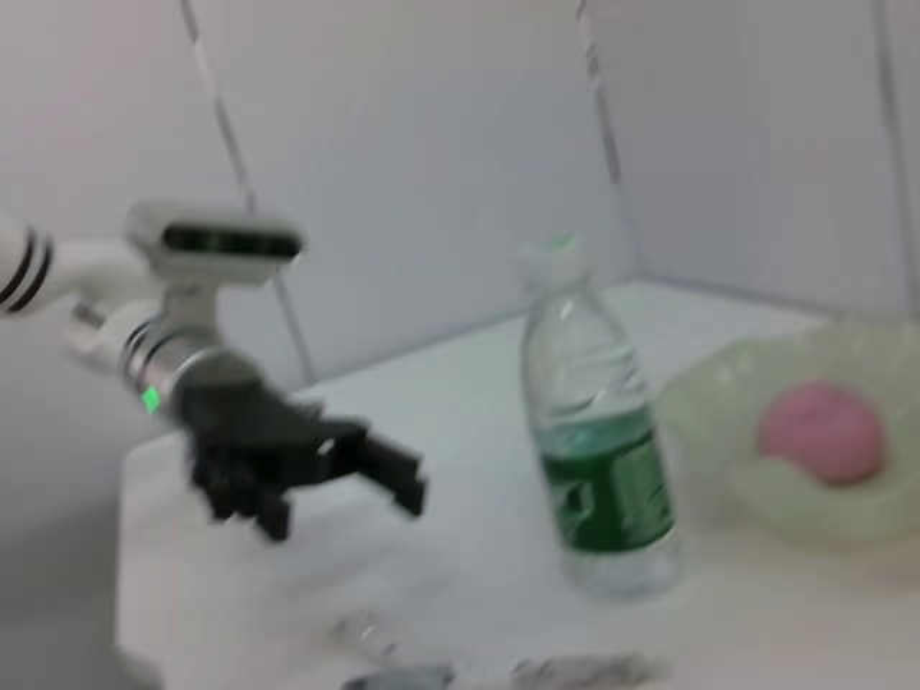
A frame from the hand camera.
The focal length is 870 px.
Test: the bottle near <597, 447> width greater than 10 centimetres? No
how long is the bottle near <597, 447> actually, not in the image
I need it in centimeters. 18 centimetres
